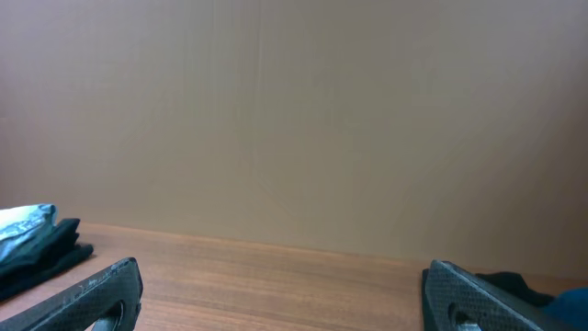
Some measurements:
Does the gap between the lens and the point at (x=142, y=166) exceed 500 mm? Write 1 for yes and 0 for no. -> 1
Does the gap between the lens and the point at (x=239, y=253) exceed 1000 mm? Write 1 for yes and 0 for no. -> 0
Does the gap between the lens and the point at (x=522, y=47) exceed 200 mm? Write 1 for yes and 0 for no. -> 1
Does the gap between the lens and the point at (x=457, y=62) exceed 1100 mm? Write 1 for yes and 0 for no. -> 0
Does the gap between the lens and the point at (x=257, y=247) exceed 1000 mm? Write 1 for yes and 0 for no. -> 0
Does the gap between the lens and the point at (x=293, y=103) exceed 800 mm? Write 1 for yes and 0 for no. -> 0
